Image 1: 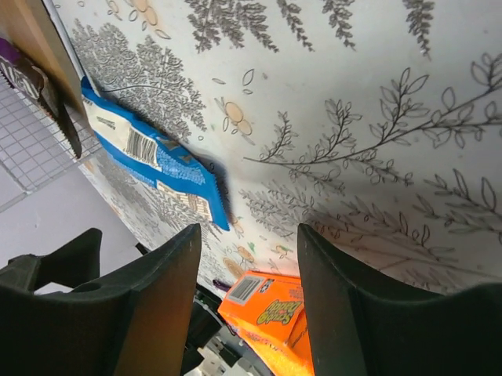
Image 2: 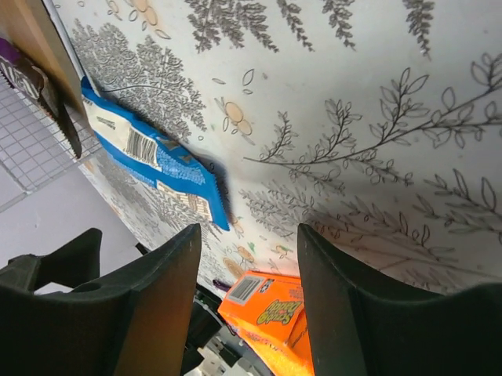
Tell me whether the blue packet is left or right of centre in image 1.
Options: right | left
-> left
